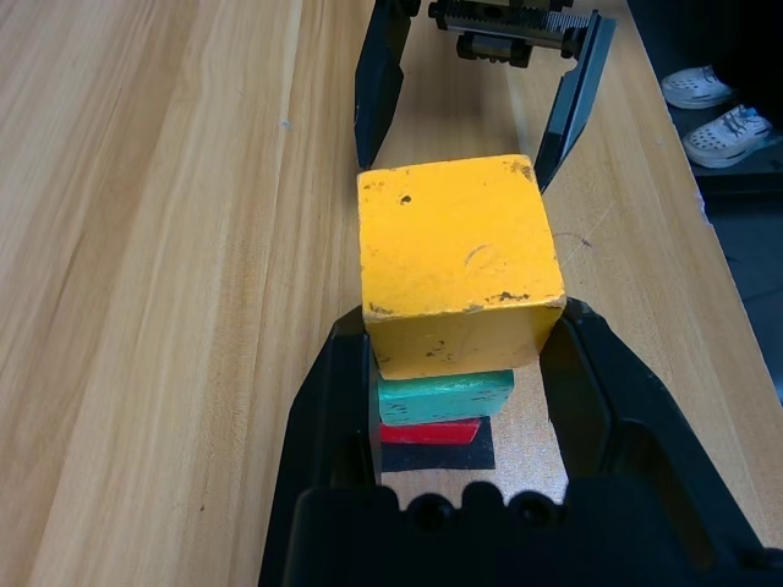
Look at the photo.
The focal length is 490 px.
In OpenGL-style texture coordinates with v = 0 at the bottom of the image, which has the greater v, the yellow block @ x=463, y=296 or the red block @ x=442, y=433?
The yellow block.
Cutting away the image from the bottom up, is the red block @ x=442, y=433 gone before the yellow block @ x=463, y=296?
Yes.
